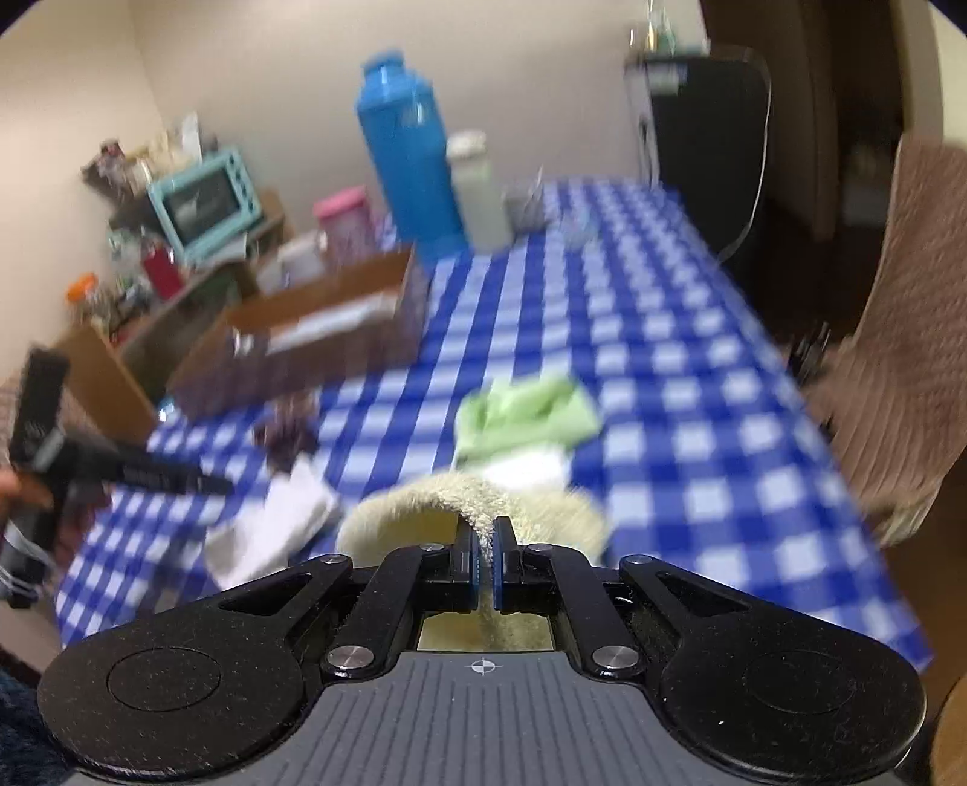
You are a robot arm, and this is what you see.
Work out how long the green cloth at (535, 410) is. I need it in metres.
0.118 m
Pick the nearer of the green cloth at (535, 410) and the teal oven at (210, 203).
the green cloth
